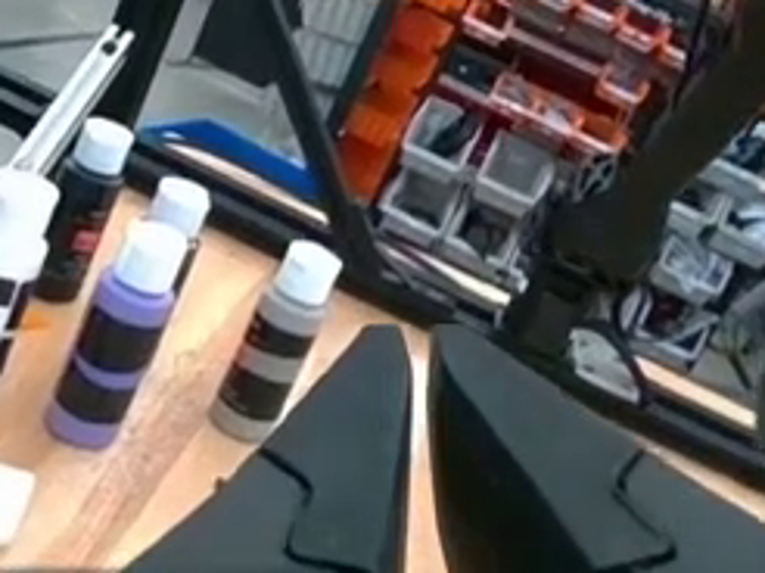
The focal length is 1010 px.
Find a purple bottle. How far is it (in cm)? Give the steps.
Pixel: (129, 316)
Edges: (78, 444), (161, 226)
Apparent size = √((161 - 78)² + (444 - 226)²) = 233 px
Physical size ≈ 10.3 cm
Distance from the camera = focal length · physical size / apparent size = 1010 · 10.3 / 233 = 44.6 cm
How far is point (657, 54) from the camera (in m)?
2.209
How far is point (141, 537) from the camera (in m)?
0.399
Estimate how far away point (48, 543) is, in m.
0.374
